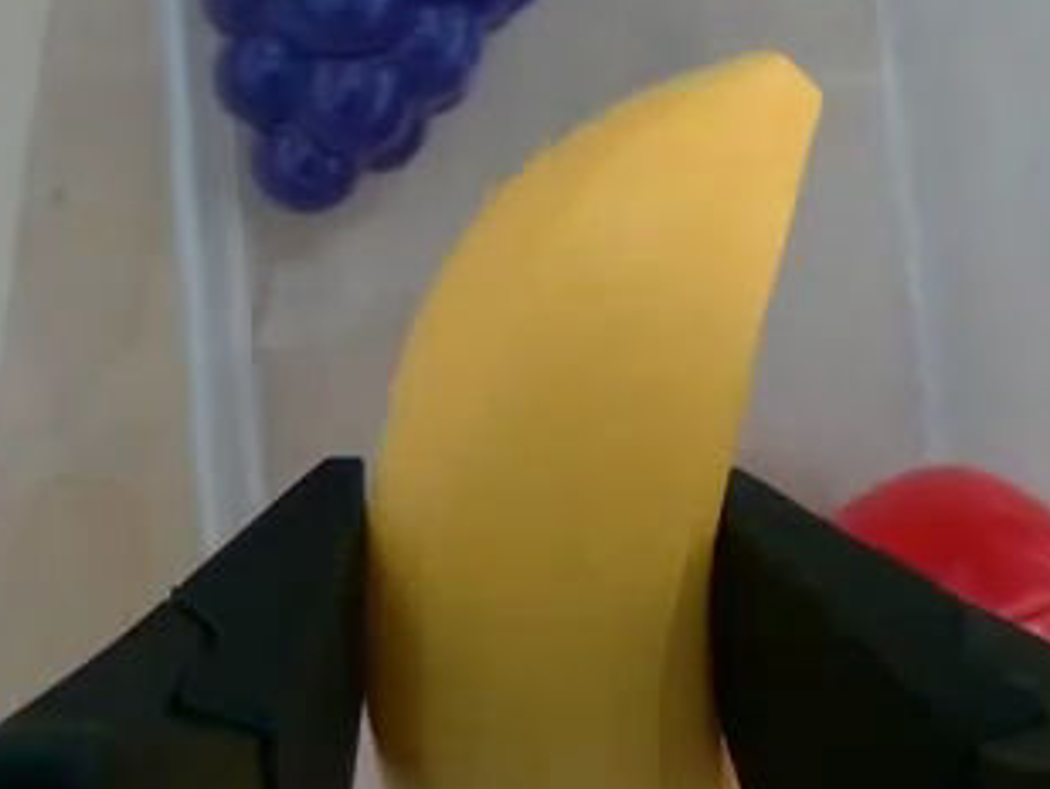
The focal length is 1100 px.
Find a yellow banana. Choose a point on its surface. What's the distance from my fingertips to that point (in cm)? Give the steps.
Where the fingertips would meet: pixel (553, 526), depth ≈ 11.0 cm
Yellow banana: pixel (572, 368), depth ≈ 8.3 cm
Ahead = object depth - fingertip depth = 8.3 - 11.0 = -2.7 cm
Right of the fingertips ≈ -0.1 cm
Down from the fingertips ≈ -1.6 cm
Distance = √(ahead² + right² + down²) = √((-2.7)² + (-0.1)² + (-1.6)²) = 3.1 cm
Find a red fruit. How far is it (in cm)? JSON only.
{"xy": [953, 522], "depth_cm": 14.2}
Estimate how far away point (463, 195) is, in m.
0.178
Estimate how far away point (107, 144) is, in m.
0.166
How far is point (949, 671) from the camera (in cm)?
6.6
